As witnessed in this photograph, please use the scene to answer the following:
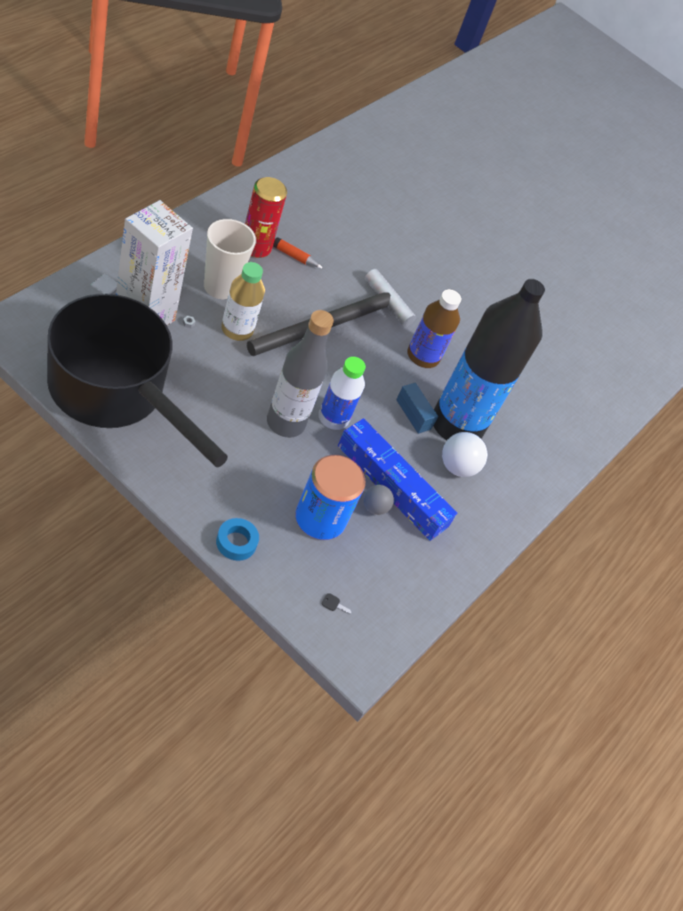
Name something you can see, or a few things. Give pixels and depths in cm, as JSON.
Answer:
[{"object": "key", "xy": [333, 603], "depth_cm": 148.2}]

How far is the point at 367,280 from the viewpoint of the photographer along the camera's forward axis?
72.24 inches

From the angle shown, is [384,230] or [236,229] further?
[384,230]

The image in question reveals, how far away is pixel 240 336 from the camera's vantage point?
1.700 metres

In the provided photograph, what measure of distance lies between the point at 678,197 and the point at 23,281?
143.6 cm

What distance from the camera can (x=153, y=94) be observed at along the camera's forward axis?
9.808 feet

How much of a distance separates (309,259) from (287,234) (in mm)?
76

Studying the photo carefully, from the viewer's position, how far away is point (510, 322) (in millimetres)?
1500

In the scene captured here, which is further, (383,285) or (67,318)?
(383,285)

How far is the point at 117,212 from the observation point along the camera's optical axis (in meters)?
2.707

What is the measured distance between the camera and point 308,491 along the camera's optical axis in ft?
4.862

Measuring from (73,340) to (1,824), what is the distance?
0.834m

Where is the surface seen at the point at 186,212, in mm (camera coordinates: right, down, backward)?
(-259, -405, -1838)

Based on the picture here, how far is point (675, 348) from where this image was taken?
194.8 cm

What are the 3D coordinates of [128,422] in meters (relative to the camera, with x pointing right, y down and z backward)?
(-0.301, -0.047, -1.559)

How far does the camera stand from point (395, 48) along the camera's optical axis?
11.134 ft

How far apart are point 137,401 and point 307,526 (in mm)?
291
